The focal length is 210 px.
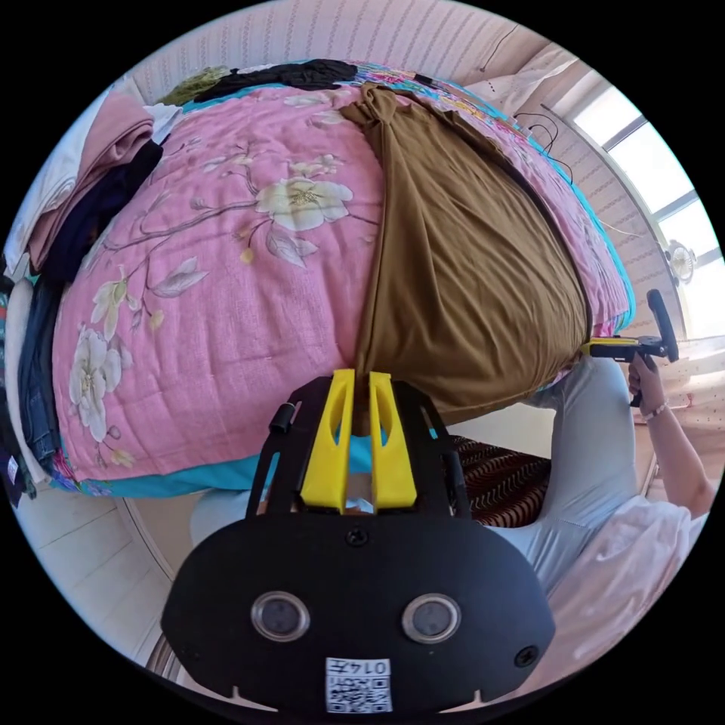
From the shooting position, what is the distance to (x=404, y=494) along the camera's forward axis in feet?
0.201

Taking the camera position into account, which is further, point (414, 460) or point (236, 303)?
point (236, 303)

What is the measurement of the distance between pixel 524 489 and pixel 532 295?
31.3 centimetres

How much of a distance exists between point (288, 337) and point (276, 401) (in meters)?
0.047

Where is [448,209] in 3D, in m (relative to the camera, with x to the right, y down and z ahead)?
(0.092, -0.178, 0.184)

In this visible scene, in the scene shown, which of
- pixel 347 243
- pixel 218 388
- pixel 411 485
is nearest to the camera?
pixel 411 485

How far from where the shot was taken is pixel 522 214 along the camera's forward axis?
0.218 meters

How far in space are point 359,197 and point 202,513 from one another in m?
0.353

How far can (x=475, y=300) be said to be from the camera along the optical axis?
0.177m

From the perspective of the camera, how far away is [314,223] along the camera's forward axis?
155 millimetres

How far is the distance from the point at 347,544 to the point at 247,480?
0.162 m

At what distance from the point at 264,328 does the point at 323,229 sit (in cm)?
9.8

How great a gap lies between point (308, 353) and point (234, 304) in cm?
6.9

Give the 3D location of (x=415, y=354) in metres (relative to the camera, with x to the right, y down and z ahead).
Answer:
(0.039, -0.013, 0.163)

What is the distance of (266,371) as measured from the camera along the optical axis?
14.3cm

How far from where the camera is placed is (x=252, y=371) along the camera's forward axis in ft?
0.459

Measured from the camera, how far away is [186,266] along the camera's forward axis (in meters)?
0.129

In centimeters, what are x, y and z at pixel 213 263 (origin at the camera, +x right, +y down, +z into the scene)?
(-12.6, -8.9, 13.6)

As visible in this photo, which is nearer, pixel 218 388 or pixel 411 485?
pixel 411 485

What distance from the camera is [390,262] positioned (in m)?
0.163

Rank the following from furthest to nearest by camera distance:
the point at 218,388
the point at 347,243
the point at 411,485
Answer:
1. the point at 347,243
2. the point at 218,388
3. the point at 411,485

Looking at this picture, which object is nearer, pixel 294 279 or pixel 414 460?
pixel 414 460

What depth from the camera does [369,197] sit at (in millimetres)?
168
